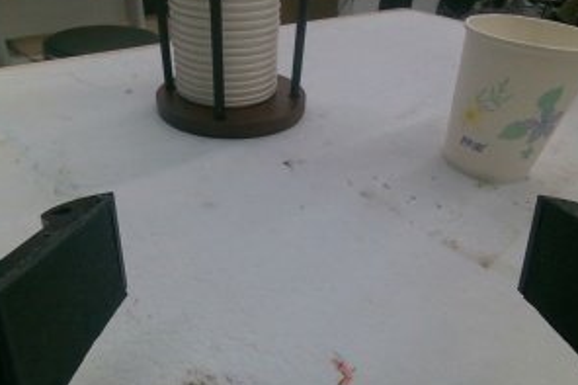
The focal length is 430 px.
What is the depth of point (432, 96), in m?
0.363
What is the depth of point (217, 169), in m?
0.244
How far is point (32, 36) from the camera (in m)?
1.578
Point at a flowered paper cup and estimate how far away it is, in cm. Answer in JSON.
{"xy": [532, 57], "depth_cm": 20.8}
